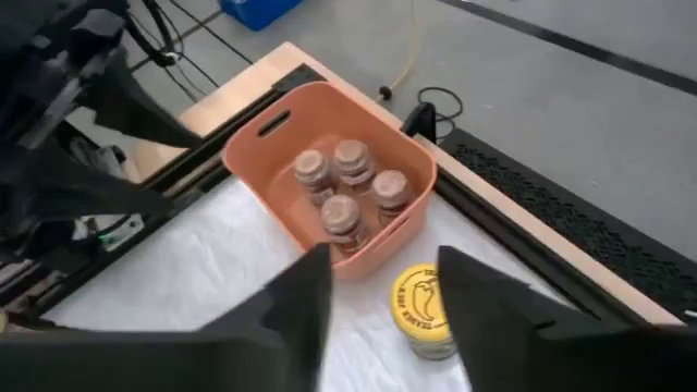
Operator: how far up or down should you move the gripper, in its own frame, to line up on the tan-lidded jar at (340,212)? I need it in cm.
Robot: Move 7.2 cm down.
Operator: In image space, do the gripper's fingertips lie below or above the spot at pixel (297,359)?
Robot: In the picture, the gripper's fingertips are above the spot at pixel (297,359).
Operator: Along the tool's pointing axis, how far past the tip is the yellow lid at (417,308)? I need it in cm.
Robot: 8.3 cm or so.
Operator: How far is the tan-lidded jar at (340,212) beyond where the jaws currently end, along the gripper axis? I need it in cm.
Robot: Looks like 20.2 cm.
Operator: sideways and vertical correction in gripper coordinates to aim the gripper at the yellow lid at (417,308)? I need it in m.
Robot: It's 0.029 m right and 0.085 m down.
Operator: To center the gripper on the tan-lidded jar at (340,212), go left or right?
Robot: I'm going with left.
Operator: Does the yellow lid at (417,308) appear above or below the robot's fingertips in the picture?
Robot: The yellow lid at (417,308) appears below the robot's fingertips in the picture.
